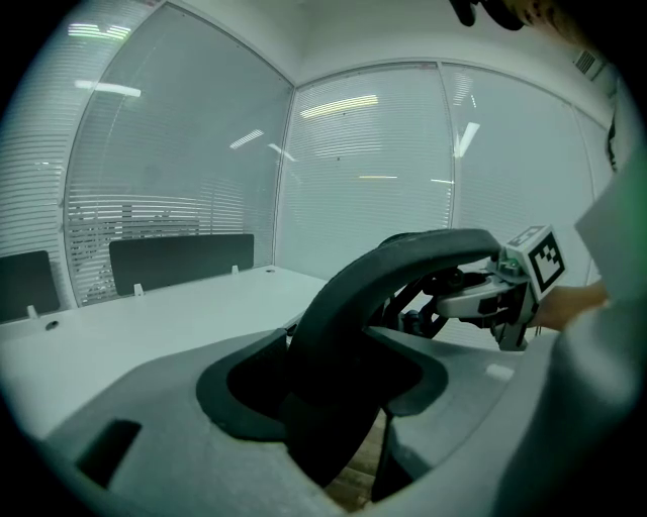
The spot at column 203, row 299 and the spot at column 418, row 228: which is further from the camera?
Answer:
the spot at column 418, row 228
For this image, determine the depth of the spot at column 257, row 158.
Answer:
roughly 36.2 inches
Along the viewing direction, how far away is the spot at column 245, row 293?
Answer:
roughly 26.8 inches
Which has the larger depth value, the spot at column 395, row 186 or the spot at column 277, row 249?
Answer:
the spot at column 277, row 249
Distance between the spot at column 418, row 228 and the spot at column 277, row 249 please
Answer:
roughly 39.7 inches
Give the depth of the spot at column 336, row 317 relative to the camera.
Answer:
roughly 2.8 inches
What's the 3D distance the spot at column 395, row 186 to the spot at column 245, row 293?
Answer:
roughly 38.7 inches
